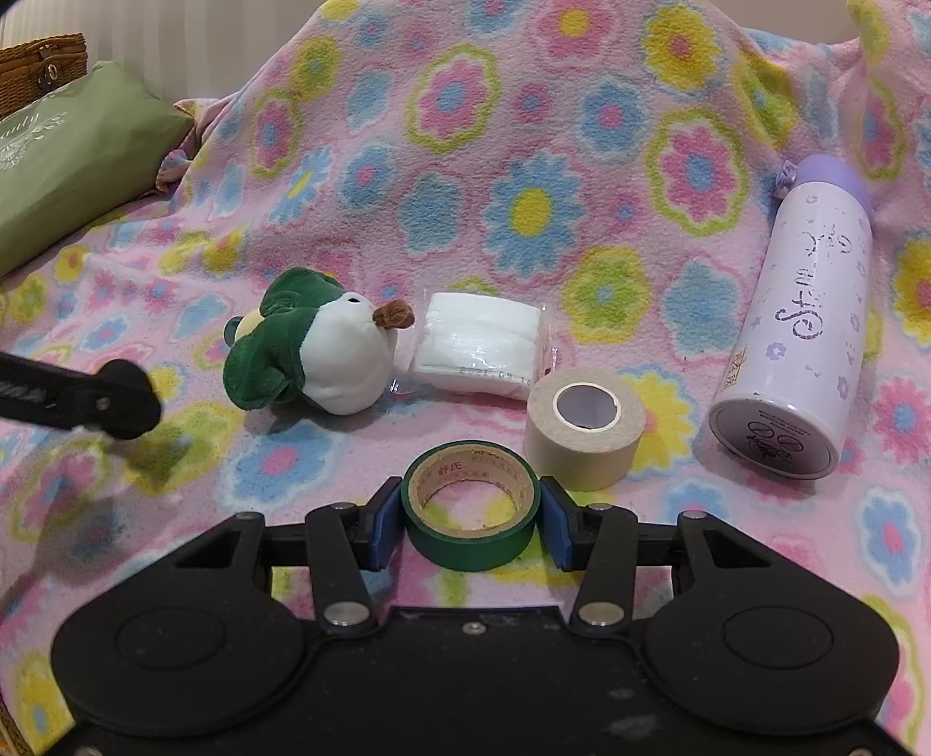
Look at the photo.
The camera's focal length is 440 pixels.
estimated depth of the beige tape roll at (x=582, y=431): 159 millimetres.
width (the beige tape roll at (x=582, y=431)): 45 millimetres.
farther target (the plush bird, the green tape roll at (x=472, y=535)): The plush bird.
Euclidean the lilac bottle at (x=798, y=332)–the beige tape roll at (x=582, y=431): 97 millimetres.
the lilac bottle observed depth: 136 millimetres.
